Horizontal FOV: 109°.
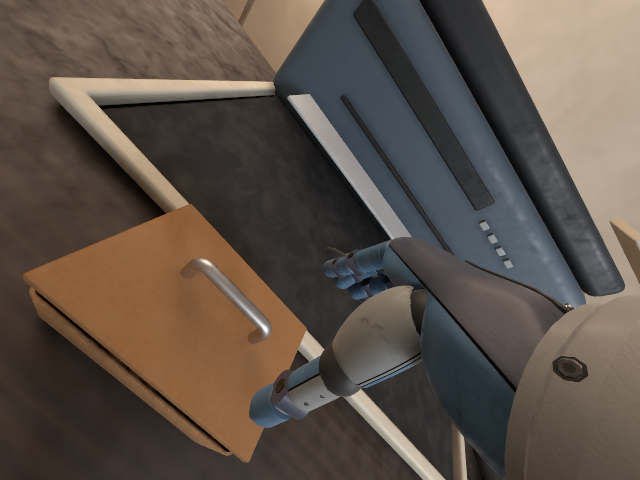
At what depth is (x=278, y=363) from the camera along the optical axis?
282 mm

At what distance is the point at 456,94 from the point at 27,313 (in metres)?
0.826

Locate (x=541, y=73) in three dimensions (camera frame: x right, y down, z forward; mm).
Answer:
(1536, -1155, 1588)

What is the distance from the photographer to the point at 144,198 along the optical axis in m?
0.357

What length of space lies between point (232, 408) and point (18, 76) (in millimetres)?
510

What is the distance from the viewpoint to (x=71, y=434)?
22.4 centimetres

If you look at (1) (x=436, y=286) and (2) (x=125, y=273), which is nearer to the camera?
(1) (x=436, y=286)

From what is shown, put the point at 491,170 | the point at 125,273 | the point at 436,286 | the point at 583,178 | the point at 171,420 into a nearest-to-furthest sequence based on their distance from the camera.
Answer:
1. the point at 436,286
2. the point at 125,273
3. the point at 171,420
4. the point at 491,170
5. the point at 583,178

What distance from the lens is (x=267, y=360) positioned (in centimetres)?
27.3

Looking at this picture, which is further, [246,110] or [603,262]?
[603,262]

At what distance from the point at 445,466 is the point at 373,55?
1031 mm

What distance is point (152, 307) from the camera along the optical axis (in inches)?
8.39

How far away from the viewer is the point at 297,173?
0.632m

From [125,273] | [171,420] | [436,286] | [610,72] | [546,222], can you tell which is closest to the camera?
[436,286]

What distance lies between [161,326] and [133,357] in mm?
30

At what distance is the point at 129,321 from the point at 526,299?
261 mm

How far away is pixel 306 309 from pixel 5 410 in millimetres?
362

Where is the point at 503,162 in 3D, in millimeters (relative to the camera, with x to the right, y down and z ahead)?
(478, -202, 596)

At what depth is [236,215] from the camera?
0.437 m

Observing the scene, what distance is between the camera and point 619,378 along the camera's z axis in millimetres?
30

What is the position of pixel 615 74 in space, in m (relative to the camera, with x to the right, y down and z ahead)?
(1.895, -1.061, 1.468)

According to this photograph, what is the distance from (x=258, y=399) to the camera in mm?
103

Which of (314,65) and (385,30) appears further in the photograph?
(314,65)
